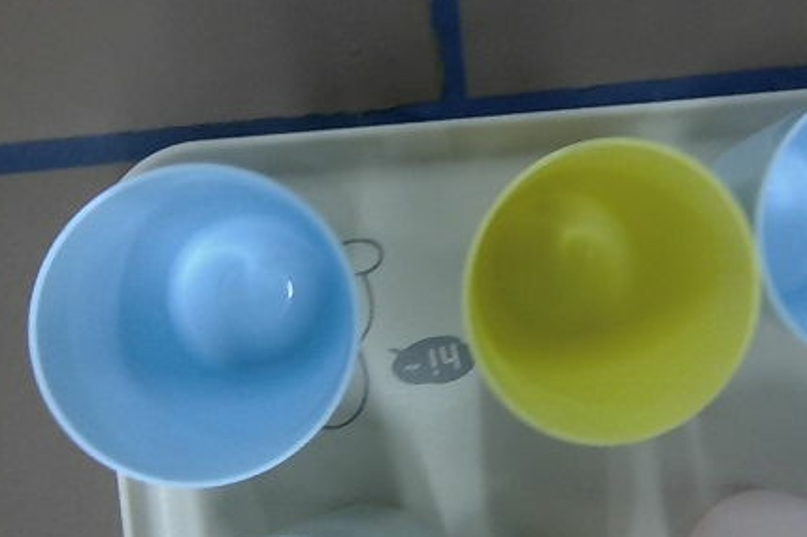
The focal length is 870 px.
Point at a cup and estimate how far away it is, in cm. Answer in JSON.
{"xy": [613, 294], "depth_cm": 28.8}
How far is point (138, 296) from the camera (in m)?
0.25
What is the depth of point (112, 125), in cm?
28.2
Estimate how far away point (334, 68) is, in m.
0.29
